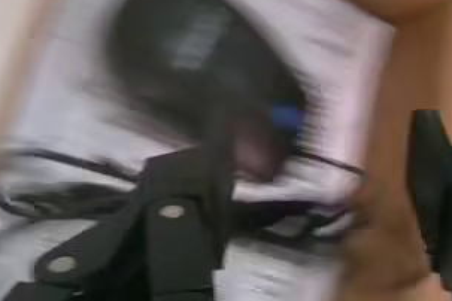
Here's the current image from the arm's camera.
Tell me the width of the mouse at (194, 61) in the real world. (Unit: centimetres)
6.5 cm
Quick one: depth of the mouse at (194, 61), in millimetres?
295 mm
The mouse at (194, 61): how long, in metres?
0.106 m
